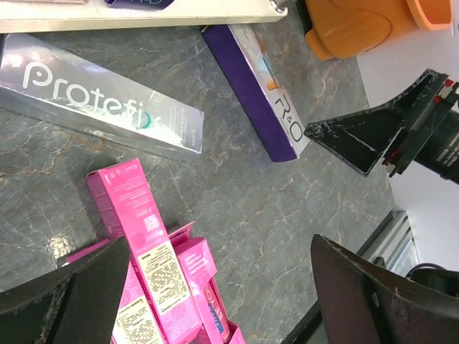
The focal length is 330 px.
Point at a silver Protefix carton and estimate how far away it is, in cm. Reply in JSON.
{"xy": [44, 83], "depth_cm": 22.8}
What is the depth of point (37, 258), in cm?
24.7
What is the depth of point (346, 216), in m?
0.587
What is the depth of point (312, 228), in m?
0.507
